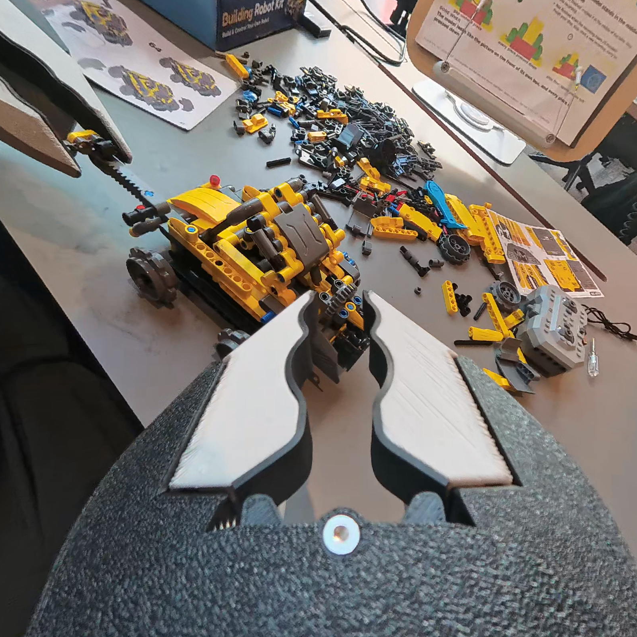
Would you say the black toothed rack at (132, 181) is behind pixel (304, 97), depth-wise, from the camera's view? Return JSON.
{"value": false}

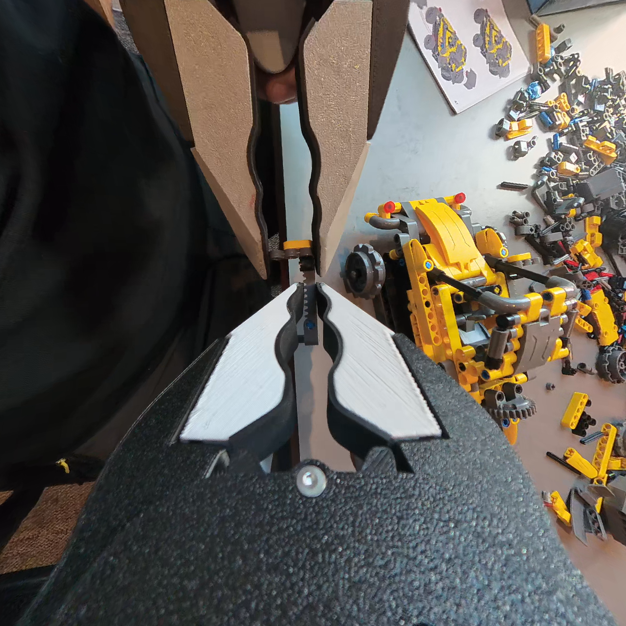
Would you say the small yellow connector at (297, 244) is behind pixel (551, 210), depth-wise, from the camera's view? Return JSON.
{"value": false}

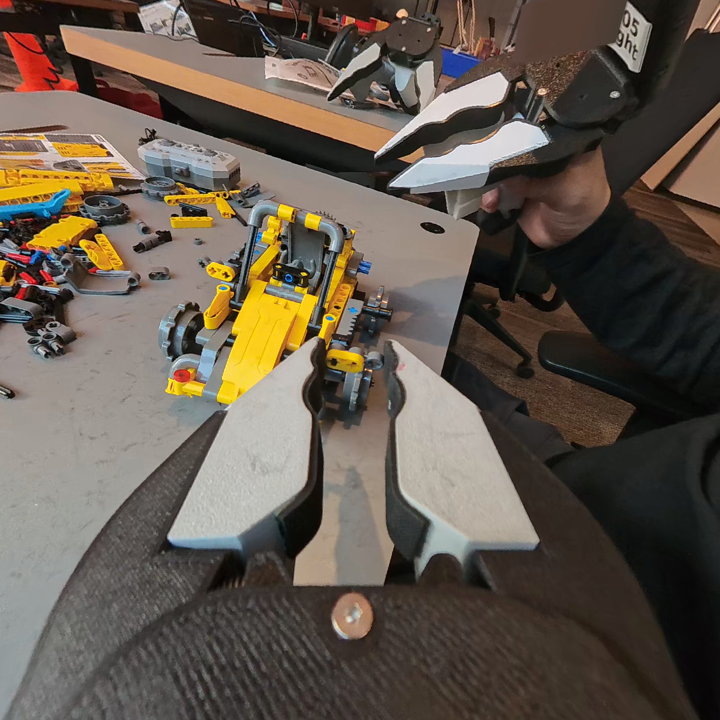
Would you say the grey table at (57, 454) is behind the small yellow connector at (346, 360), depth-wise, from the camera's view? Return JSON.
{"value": true}

